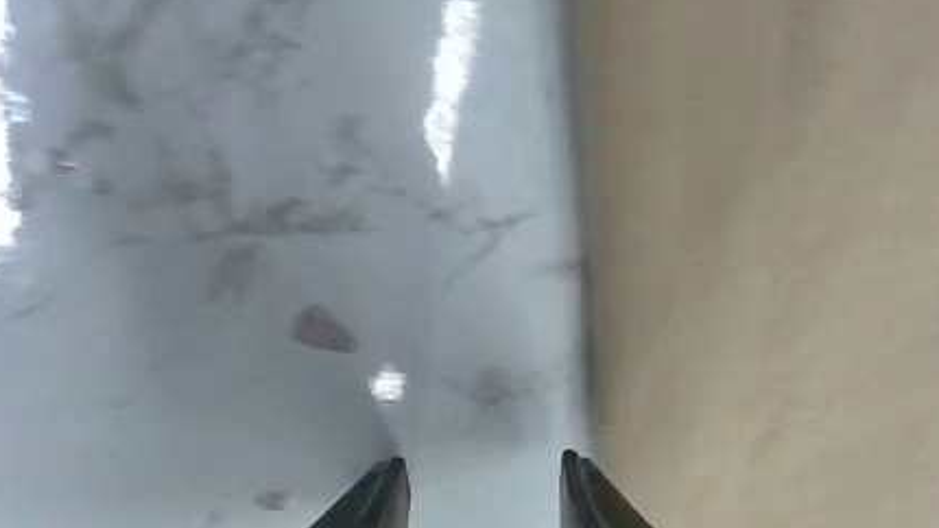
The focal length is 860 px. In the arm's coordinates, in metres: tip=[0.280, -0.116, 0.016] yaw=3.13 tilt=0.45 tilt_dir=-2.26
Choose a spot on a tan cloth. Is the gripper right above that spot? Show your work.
Tan cloth: at (876, 75)
Spot straight below the gripper: (466, 455)
Error right in the picture ≈ 0.068 m
Error up in the picture ≈ 0.063 m
Picture right, in the arm's axes = (cos(yaw), sin(yaw)) = (cos(3.13), sin(3.13)) = (-1.000, 0.012)
Picture up, in the arm's axes = (-sin(yaw), cos(yaw)) = (-0.012, -1.000)
Move = error right × picture right + error up × picture up = 0.068 × (-1.000, 0.012) + 0.063 × (-0.012, -1.000) = (-0.069, -0.062) m
Goal = tip + move = (0.280, -0.116) + (-0.069, -0.062) = (0.211, -0.178) m
Length of the move = √((-0.069)² + (-0.062)²) = 0.093 m
Lined up (within 0.02 m)? 0.093 ≥ 0.02, so no
